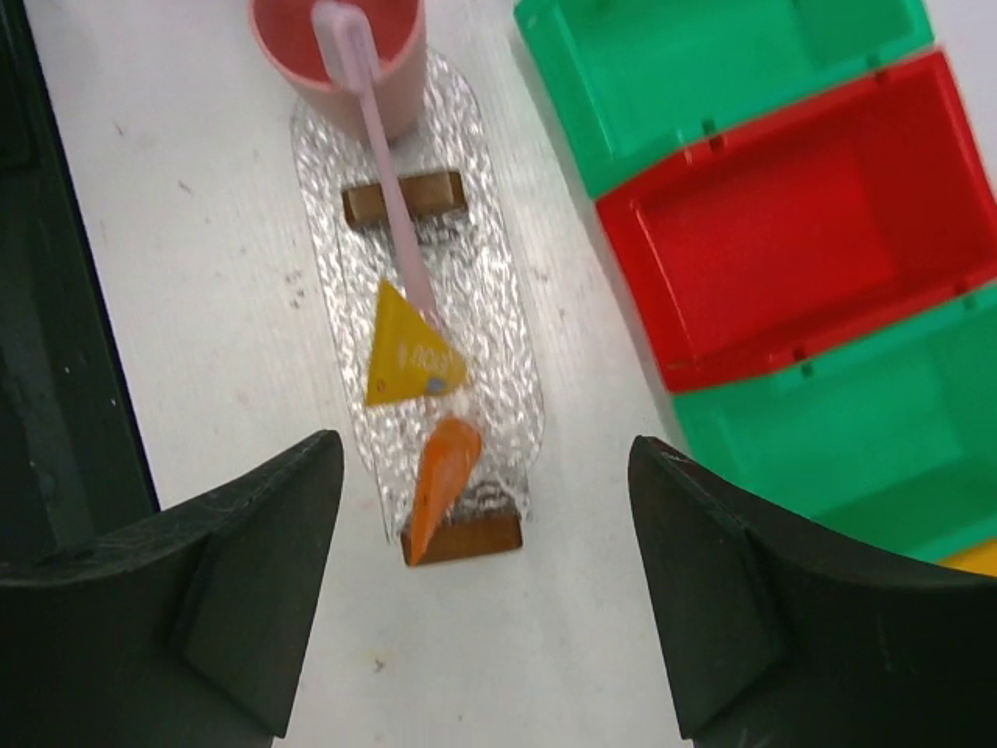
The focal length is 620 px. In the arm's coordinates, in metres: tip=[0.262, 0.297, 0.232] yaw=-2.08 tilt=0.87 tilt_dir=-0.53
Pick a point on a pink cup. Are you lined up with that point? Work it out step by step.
Pink cup: at (282, 22)
Where the gripper would land if lowered vertically: (480, 402)
Error right in the picture ≈ -0.097 m
Error up in the picture ≈ 0.188 m
Picture right, in the arm's axes = (cos(yaw), sin(yaw)) = (cos(-2.08), sin(-2.08)) = (-0.487, -0.873)
Picture up, in the arm's axes = (-sin(yaw), cos(yaw)) = (0.873, -0.487)
Move = error right * picture right + error up * picture up = -0.097 * (-0.487, -0.873) + 0.188 * (0.873, -0.487) = (0.211, -0.007) m
New position = tip + move = (0.262, 0.297) + (0.211, -0.007) = (0.473, 0.290) m
Distance to move = sqrt(0.211^2 + (-0.007)^2) = 0.211 m
Lined up (within 0.02 m)? 0.211 >= 0.02, so no
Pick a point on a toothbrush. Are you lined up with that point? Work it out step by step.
Toothbrush: at (345, 35)
Where the gripper would land if lowered vertically: (480, 402)
Error right in the picture ≈ -0.051 m
Error up in the picture ≈ 0.142 m
Picture right, in the arm's axes = (cos(yaw), sin(yaw)) = (cos(-2.08), sin(-2.08)) = (-0.487, -0.873)
Picture up, in the arm's axes = (-sin(yaw), cos(yaw)) = (0.873, -0.487)
Move = error right * picture right + error up * picture up = -0.051 * (-0.487, -0.873) + 0.142 * (0.873, -0.487) = (0.149, -0.025) m
New position = tip + move = (0.262, 0.297) + (0.149, -0.025) = (0.411, 0.272) m
Distance to move = sqrt(0.149^2 + (-0.025)^2) = 0.151 m
Lined up (within 0.02 m)? 0.151 >= 0.02, so no
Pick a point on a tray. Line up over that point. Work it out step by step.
Tray: at (812, 226)
Where the gripper would land if lowered vertically: (480, 402)
Error right in the picture ≈ 0.206 m
Error up in the picture ≈ 0.111 m
Picture right, in the arm's axes = (cos(yaw), sin(yaw)) = (cos(-2.08), sin(-2.08)) = (-0.487, -0.873)
Picture up, in the arm's axes = (-sin(yaw), cos(yaw)) = (0.873, -0.487)
Move = error right * picture right + error up * picture up = 0.206 * (-0.487, -0.873) + 0.111 * (0.873, -0.487) = (-0.003, -0.234) m
New position = tip + move = (0.262, 0.297) + (-0.003, -0.234) = (0.259, 0.063) m
Distance to move = sqrt((-0.003)^2 + (-0.234)^2) = 0.234 m
Lined up before moving (within 0.02 m)? 0.234 >= 0.02, so no
